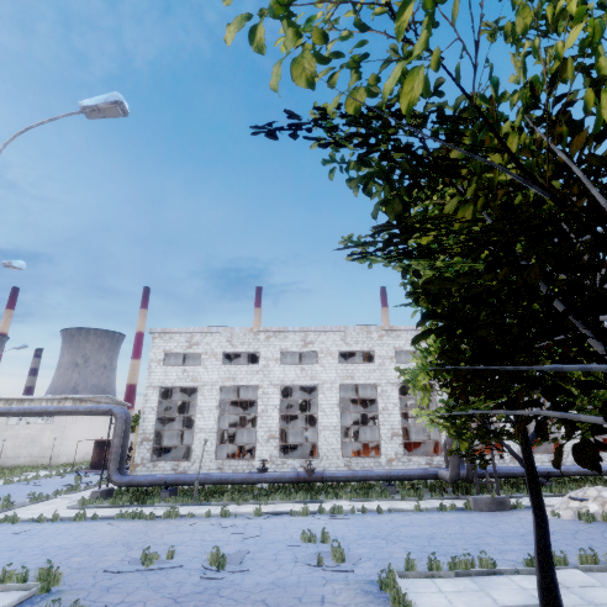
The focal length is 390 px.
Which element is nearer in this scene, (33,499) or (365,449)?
(33,499)

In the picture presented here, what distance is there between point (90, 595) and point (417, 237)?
41.5ft

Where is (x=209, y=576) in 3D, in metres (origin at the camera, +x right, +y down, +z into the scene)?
(-2.47, 7.23, 11.32)

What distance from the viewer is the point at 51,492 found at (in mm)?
29170

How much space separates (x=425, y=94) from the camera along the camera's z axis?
6.70ft

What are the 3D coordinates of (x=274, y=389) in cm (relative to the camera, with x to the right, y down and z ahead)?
(-209, 634, 3065)

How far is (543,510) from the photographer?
7.01 m

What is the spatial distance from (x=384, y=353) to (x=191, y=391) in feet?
70.1

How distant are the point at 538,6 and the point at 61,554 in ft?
59.7

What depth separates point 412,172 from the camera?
86.5 inches

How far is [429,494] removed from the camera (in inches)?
955

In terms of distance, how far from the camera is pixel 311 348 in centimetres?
3150

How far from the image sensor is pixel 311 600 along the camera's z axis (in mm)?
9740

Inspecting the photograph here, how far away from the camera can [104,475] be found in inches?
1555

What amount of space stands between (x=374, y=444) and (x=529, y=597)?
78.2 feet

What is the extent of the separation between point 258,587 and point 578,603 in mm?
7375

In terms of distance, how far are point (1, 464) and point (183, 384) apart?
3450 cm

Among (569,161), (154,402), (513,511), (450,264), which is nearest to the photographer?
(569,161)

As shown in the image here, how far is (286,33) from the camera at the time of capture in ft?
7.28

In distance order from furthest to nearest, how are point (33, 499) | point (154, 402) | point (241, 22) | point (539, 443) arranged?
1. point (154, 402)
2. point (33, 499)
3. point (539, 443)
4. point (241, 22)

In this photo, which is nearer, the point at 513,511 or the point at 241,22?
the point at 241,22

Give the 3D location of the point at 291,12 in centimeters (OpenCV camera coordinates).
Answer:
(-6, -166, 213)

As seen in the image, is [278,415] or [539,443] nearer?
[539,443]
